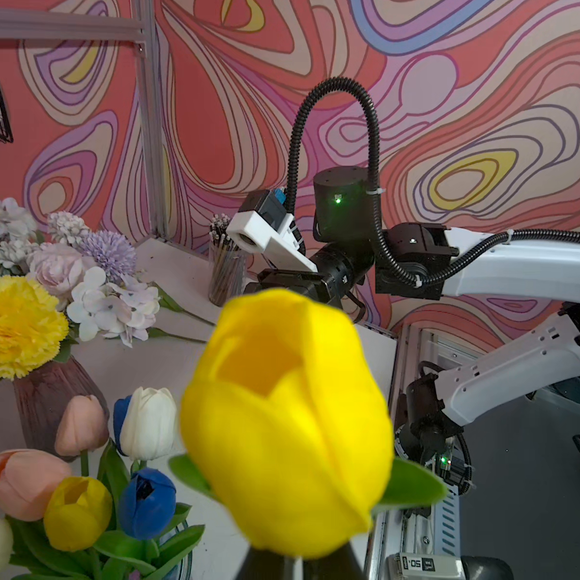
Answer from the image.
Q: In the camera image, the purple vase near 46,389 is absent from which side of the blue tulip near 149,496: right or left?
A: Right
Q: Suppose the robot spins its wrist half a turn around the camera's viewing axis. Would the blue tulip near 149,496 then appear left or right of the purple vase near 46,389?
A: Left
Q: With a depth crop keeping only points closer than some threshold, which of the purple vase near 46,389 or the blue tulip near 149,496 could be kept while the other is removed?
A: The blue tulip
